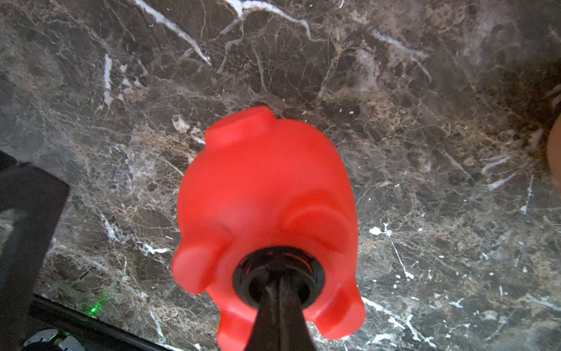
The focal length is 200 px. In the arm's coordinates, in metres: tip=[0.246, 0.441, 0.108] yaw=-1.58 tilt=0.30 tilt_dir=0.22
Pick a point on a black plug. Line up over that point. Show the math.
Black plug: pixel (317, 273)
Spot straight below the gripper: (287, 213)
Gap right in the image ≈ 0.017 m
Gap up in the image ≈ 0.010 m (measured in the arm's xy plane; from this camera angle, the point appears below the landing spot)
Image right, in the arm's axes = (cos(yaw), sin(yaw)) = (cos(-1.58), sin(-1.58)) = (-0.009, -1.000)
Image up, in the arm's axes = (-sin(yaw), cos(yaw)) = (1.000, -0.009)
Move = gap right × image right + gap up × image up = 0.017 × (-0.009, -1.000) + 0.010 × (1.000, -0.009) = (0.010, -0.017) m
Goal = tip + move = (0.246, 0.441) + (0.010, -0.017) = (0.256, 0.424) m
Distance to move = √(0.010² + (-0.017)²) = 0.01972 m
Lined up before the move (within 0.02 m)? 0.01972 < 0.02, so yes
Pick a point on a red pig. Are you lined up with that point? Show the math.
Red pig: pixel (266, 194)
Spot straight below the gripper: (287, 213)
Gap right in the image ≈ -0.006 m
Gap up in the image ≈ 0.045 m
Image right, in the arm's axes = (cos(yaw), sin(yaw)) = (cos(-1.58), sin(-1.58)) = (-0.009, -1.000)
Image up, in the arm's axes = (-sin(yaw), cos(yaw)) = (1.000, -0.009)
Move = gap right × image right + gap up × image up = -0.006 × (-0.009, -1.000) + 0.045 × (1.000, -0.009) = (0.045, 0.006) m
Goal = tip + move = (0.246, 0.441) + (0.045, 0.006) = (0.291, 0.447) m
Distance to move = √(0.045² + 0.006²) = 0.045 m
Lined up (within 0.02 m)? 0.045 ≥ 0.02, so no
